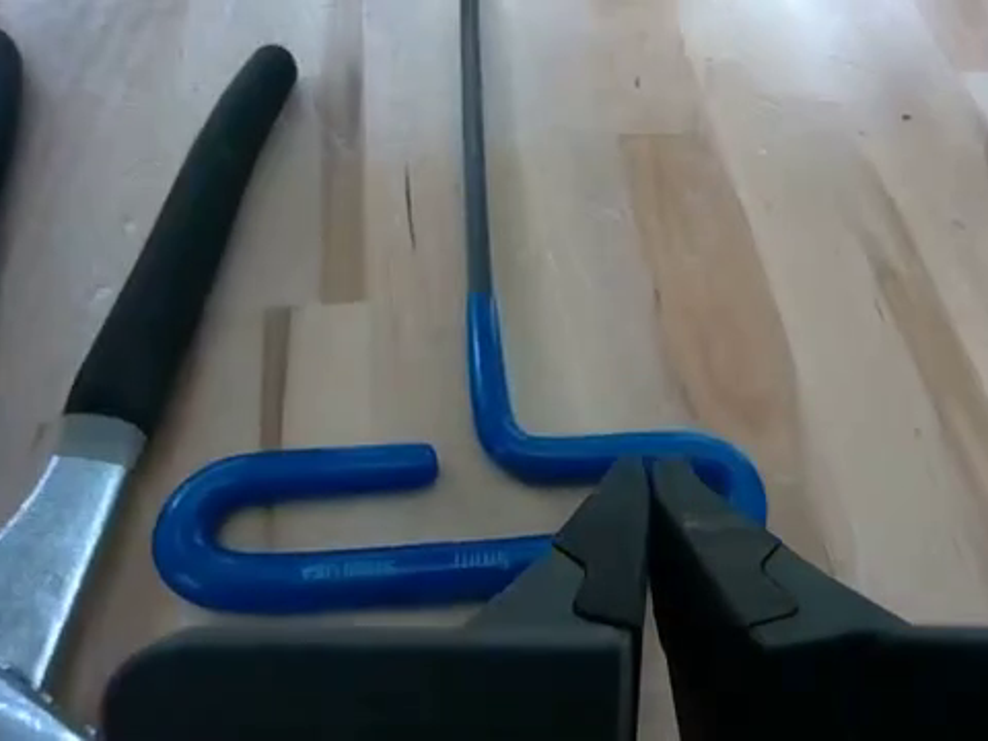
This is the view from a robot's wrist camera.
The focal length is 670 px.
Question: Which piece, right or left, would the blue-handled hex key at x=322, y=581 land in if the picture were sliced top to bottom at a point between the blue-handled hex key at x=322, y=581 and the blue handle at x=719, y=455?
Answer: left

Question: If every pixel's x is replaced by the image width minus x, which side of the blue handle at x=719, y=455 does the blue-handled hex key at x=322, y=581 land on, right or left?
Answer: right

